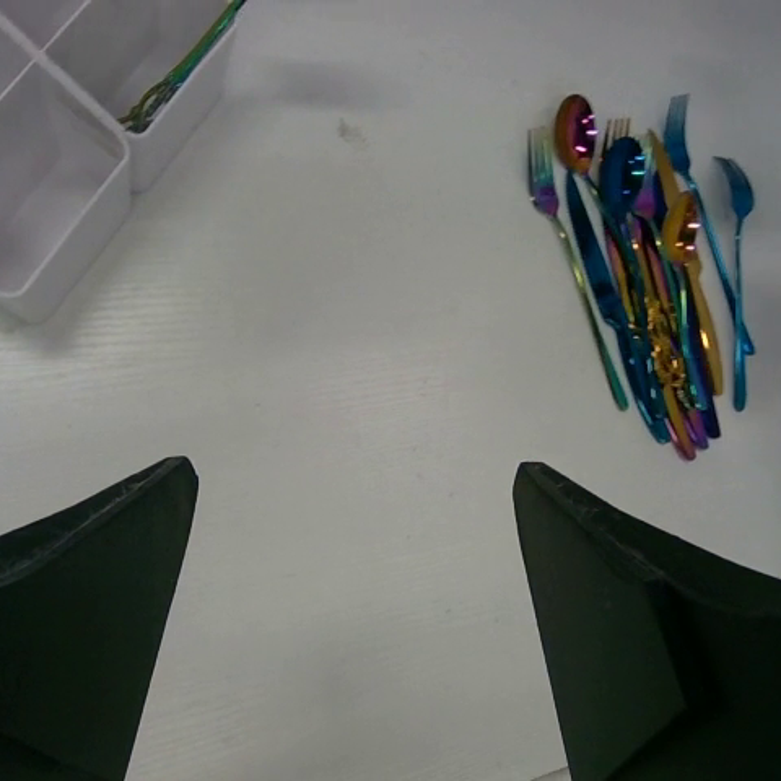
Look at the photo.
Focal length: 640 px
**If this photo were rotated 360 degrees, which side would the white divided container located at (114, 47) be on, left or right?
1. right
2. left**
2. left

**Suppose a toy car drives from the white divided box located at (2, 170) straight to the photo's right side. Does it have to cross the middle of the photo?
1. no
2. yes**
2. yes

